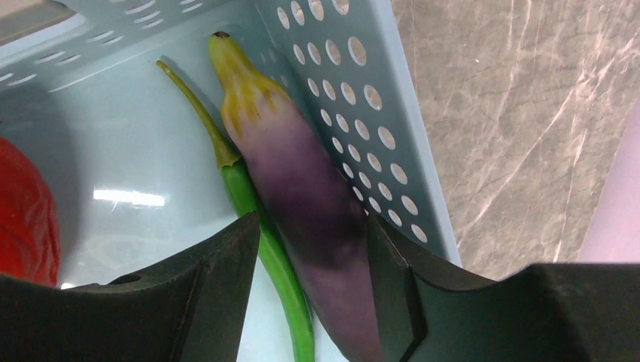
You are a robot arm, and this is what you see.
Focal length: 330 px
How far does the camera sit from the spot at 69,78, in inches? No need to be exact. Around 5 inches.
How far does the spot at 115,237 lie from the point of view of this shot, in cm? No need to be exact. 15 centimetres, roughly.
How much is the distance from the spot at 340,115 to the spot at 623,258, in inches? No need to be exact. Looks like 17 inches.
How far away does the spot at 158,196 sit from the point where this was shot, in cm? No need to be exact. The depth is 15 centimetres.
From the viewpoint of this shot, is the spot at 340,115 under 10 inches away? yes
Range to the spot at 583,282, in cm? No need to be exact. 3 centimetres, roughly.
